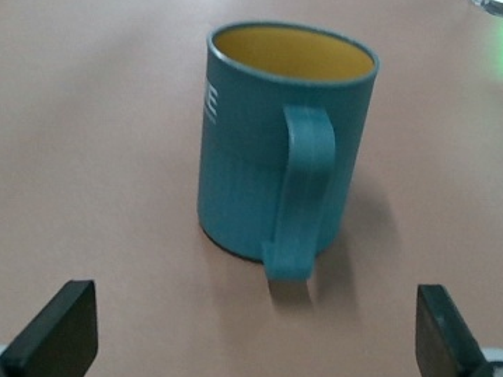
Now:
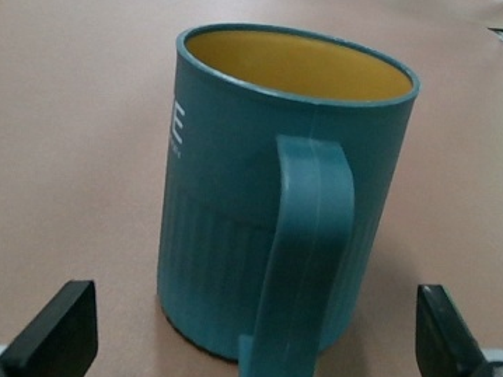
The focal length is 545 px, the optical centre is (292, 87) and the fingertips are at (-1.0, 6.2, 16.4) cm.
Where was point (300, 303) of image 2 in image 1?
[303, 212]
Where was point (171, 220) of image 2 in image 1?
[210, 167]
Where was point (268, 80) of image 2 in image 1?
[273, 66]
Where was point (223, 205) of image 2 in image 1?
[248, 154]
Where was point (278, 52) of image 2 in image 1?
[278, 42]
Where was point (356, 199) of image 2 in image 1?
[337, 148]
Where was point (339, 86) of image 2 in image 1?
[323, 67]
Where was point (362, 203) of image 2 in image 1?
[341, 150]
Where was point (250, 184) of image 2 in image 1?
[266, 139]
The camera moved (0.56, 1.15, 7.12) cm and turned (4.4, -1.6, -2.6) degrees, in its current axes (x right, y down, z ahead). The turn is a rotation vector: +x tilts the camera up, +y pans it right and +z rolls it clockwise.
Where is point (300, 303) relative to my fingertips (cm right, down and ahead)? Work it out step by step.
Same point in image 1: (303, 212)
Lens distortion: small
Corrected for the turn = (303, 212) rotated by (-4.4, 1.6, 2.6) degrees = (312, 258)
Disparity in y = 258 − 303 = -45 px
Pixels from centre = 258 − 87 = 171 px
Depth = (focal length × move down − pixels from centre × move ahead) ÷ disparity = (545 × 1.15 − 171 × 7.12) ÷ (-45) = (626.75 − 1217.52) ÷ (-45) = -590.77 ÷ (-45) = 13.1 cm
Right of the camera = (x − centre x) × depth ÷ focal length = (300 − 292) × 13.1 ÷ 545 = 0.2 cm
Down from the camera = (y − centre y) × depth ÷ focal length = (303 − 87) × 13.1 ÷ 545 = 5.2 cm
Offset = (right, down, depth) − fingertips = (0.2, 5.2, 13.1) − (-1.0, 6.2, 16.4) = (1.2, -1.0, -3.3) cm
Between the fingers? maybe
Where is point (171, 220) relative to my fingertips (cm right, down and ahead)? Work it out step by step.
Same point in image 1: (210, 167)
Lens distortion: small
Corrected for the turn = (210, 167) rotated by (-4.4, 1.6, 2.6) degrees = (220, 206)
Disparity in x = 220 − 171 = 49 px
Pixels from centre = 220 − 292 = -72 px
Depth = (focal length × move right − pixels from centre × move ahead) ÷ disparity = (545 × 0.56 − (-72) × 7.12) ÷ 49 = (305.2 − (-512.64)) ÷ 49 = 817.84 ÷ 49 = 16.7 cm
Right of the camera = (x − centre x) × depth ÷ focal length = (171 − 292) × 16.7 ÷ 545 = -3.7 cm
Down from the camera = (y − centre y) × depth ÷ focal length = (220 − 87) × 16.7 ÷ 545 = 4.1 cm
Offset = (right, down, depth) − fingertips = (-3.7, 4.1, 16.7) − (-1.0, 6.2, 16.4) = (-2.7, -2.1, 0.3) cm
Between the fingers? no
